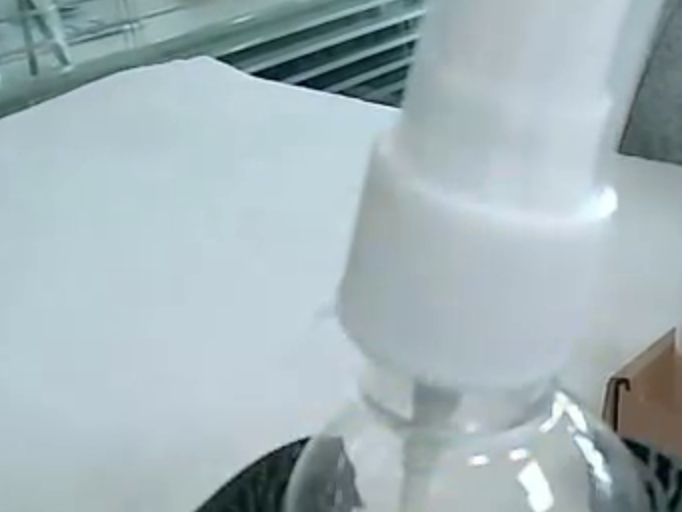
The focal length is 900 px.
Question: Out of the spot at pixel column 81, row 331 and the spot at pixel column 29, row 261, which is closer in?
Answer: the spot at pixel column 81, row 331

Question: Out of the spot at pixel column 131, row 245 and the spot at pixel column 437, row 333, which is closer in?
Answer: the spot at pixel column 437, row 333

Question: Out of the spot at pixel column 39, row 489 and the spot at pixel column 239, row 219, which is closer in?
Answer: the spot at pixel column 39, row 489

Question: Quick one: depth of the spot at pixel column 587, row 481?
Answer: 9.5 centimetres

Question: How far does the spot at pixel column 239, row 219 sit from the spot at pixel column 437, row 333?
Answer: 41.0 centimetres

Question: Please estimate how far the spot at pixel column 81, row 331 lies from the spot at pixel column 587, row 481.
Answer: 33.6 centimetres

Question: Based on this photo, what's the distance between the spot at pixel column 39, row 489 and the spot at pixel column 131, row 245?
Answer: 17.3 centimetres

